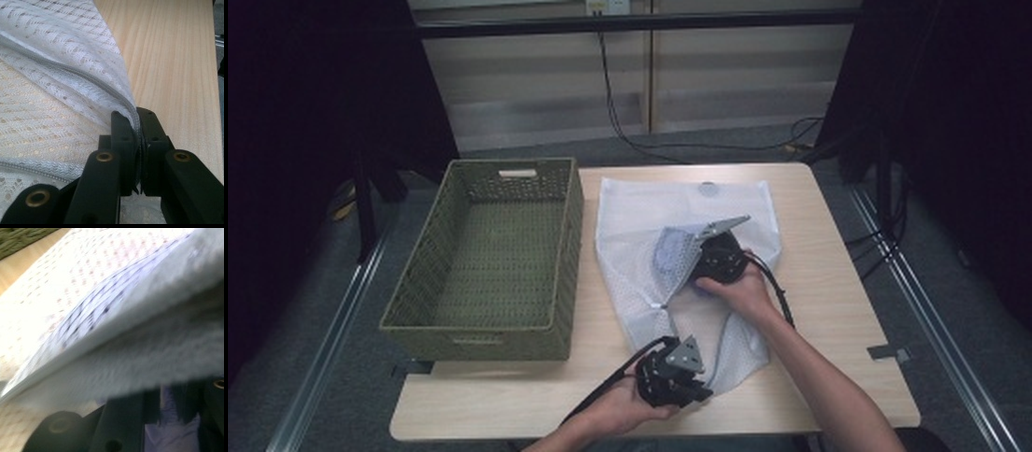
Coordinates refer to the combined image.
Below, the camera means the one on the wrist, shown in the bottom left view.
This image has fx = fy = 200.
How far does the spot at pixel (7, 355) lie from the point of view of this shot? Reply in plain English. That's 5.8 inches.
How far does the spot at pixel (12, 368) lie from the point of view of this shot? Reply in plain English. That's 5.2 inches.
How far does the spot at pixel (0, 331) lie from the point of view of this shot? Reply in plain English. That's 6.6 inches.
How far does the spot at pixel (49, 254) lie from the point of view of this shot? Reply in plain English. That's 7.8 inches.
